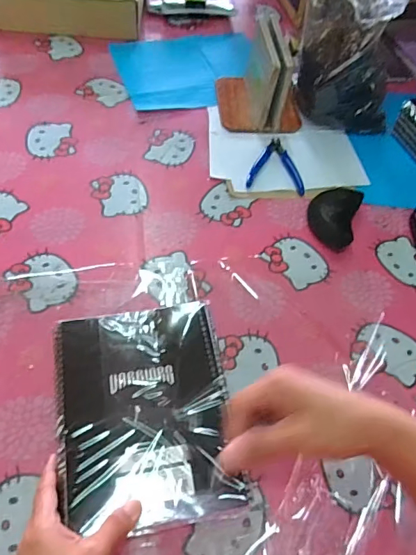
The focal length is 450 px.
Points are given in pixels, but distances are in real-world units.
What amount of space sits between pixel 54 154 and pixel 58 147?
1.5 cm

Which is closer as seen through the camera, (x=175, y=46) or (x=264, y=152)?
(x=264, y=152)

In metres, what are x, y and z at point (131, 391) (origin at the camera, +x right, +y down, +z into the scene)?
(-0.072, 0.106, 0.416)

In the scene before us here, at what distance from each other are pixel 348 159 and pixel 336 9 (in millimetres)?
213

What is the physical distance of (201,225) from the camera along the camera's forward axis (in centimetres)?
61.3

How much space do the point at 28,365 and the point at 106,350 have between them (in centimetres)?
11.0

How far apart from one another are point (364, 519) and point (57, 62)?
0.827 metres

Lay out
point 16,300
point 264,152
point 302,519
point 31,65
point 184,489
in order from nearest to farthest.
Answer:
point 184,489
point 302,519
point 16,300
point 264,152
point 31,65

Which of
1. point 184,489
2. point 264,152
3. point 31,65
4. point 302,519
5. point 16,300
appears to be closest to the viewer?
point 184,489

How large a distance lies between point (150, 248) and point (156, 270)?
3.5cm

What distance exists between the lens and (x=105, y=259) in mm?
564

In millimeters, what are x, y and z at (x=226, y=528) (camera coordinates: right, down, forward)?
(17, 234, 414)

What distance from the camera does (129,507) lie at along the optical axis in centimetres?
36.0

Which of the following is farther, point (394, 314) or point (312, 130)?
point (312, 130)

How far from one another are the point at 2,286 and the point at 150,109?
1.275 ft

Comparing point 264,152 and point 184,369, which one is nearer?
point 184,369

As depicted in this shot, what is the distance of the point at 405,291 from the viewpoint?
0.574m

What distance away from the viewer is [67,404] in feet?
1.323

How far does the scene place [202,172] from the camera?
66.8 cm

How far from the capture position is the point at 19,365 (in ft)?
1.578

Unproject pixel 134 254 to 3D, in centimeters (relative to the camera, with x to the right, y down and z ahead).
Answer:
(-9.4, -3.0, 57.2)

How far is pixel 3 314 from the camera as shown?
510 mm

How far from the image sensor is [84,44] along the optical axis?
32.60 inches
